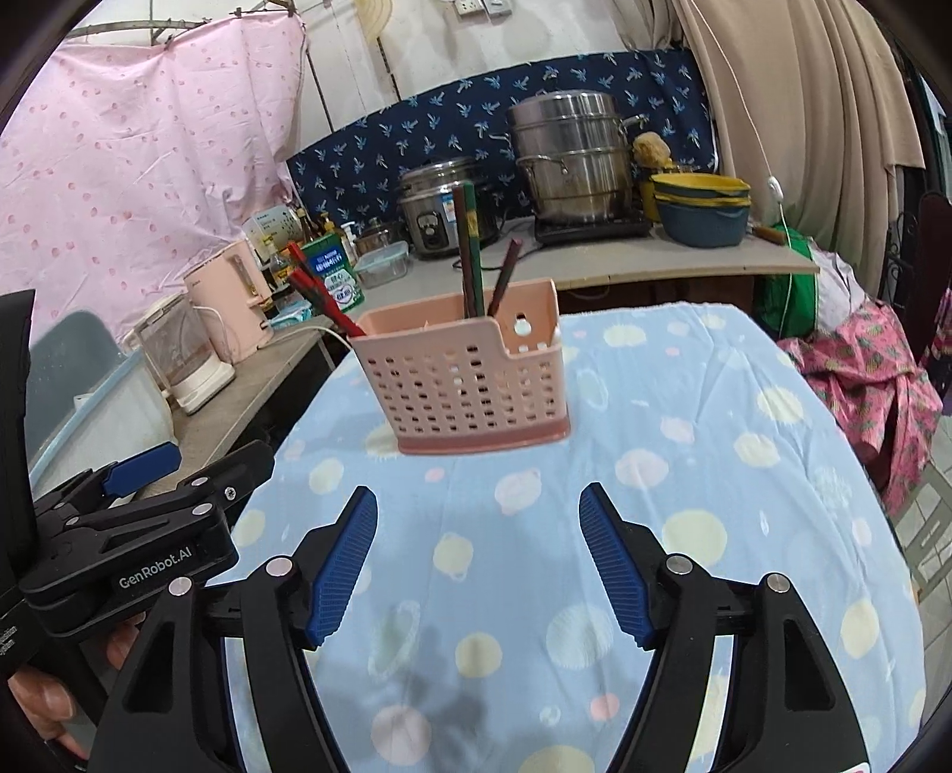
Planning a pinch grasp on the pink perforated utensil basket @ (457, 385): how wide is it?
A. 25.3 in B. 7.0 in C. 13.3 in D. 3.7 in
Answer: B
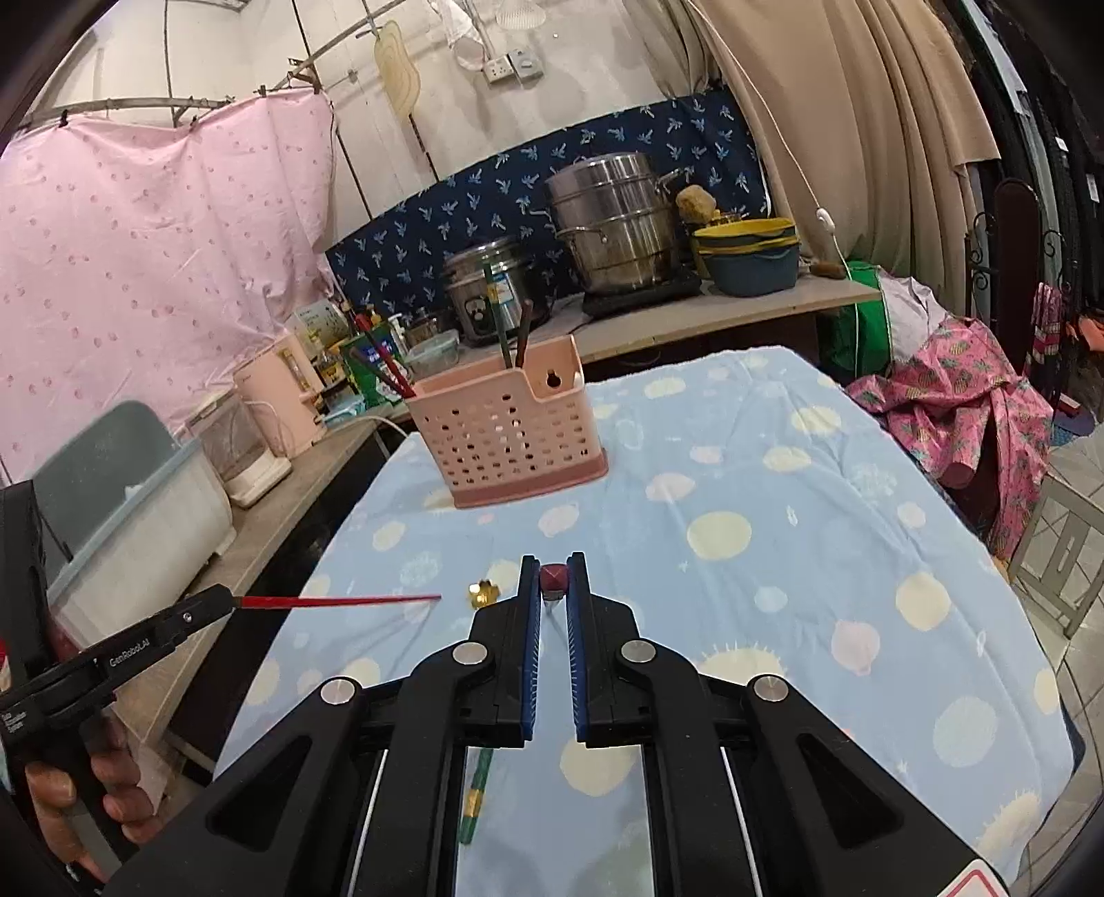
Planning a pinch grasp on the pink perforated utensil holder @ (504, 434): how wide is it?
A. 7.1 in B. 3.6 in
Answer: A
